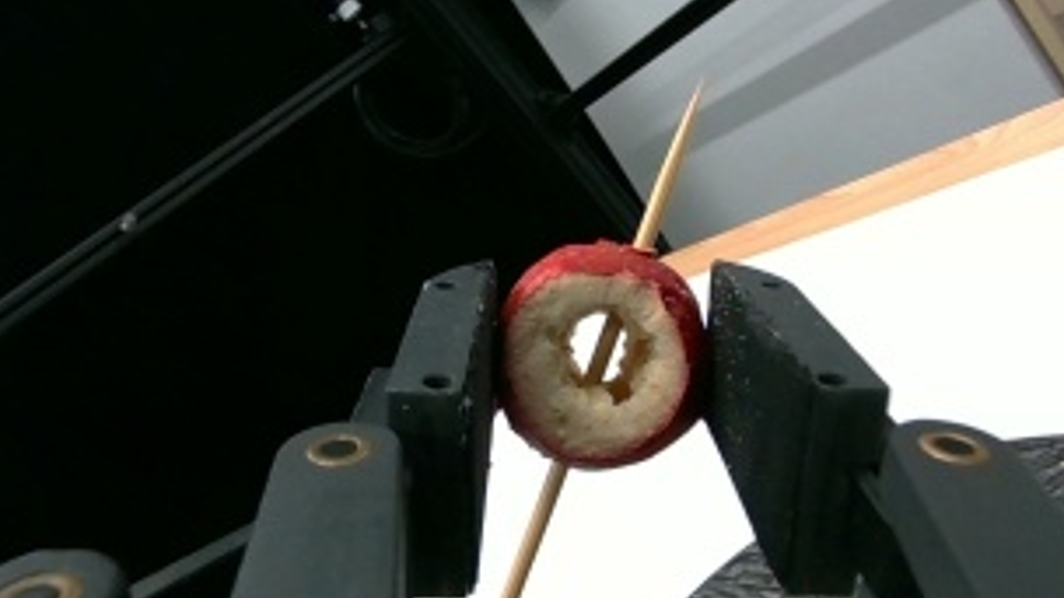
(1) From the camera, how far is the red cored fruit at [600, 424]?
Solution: 9.6 cm
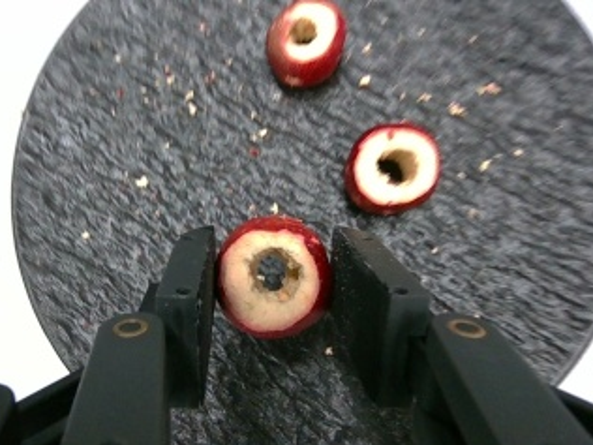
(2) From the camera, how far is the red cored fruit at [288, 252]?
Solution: 8.4 cm
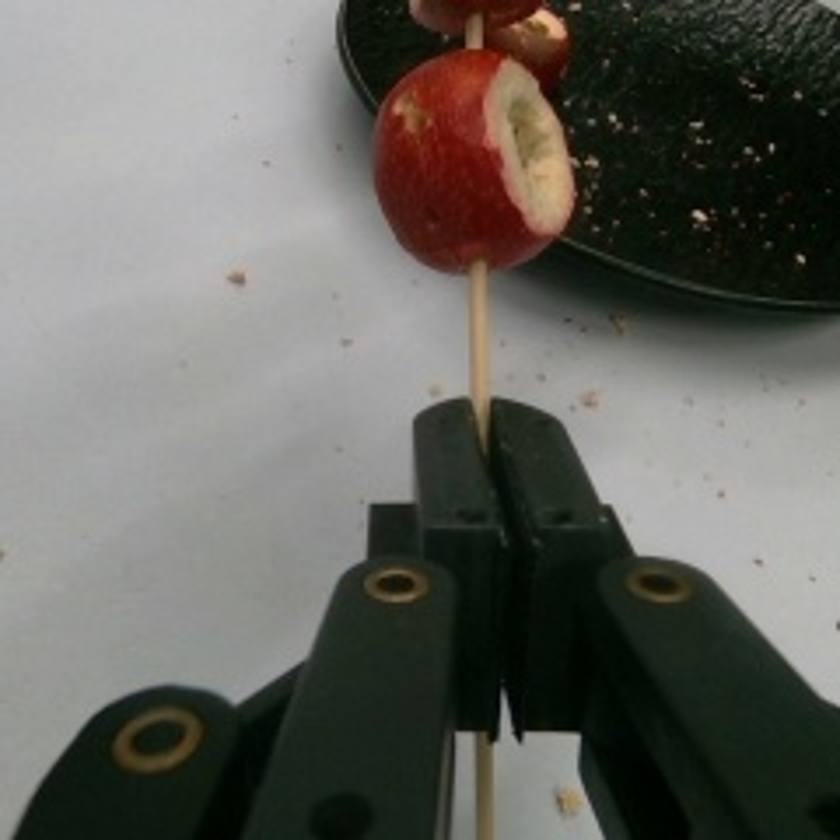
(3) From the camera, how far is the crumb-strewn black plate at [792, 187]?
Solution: 23.2 cm
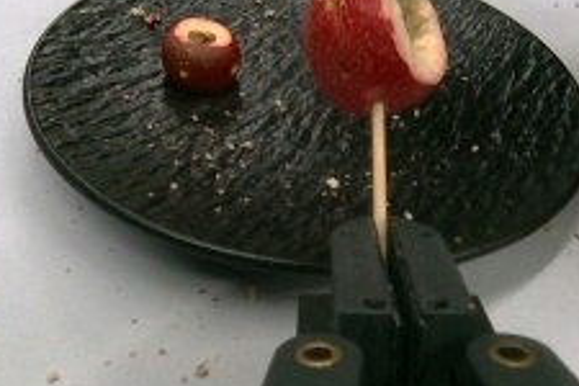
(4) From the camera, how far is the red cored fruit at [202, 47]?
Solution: 20.5 cm
